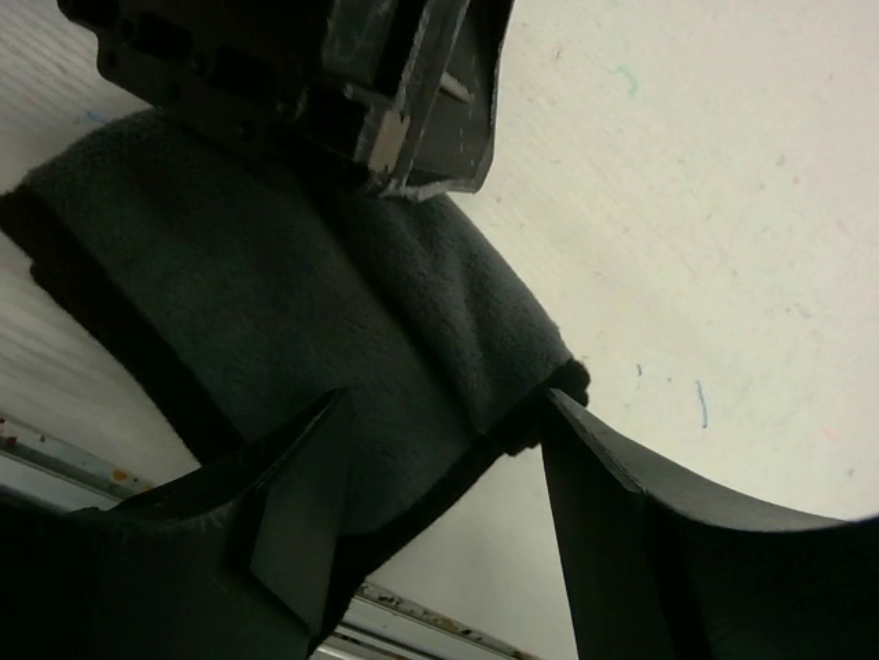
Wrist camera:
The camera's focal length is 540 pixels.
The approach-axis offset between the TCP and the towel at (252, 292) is 2.2 cm.
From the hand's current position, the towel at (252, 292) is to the left.
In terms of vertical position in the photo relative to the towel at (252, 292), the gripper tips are further down.
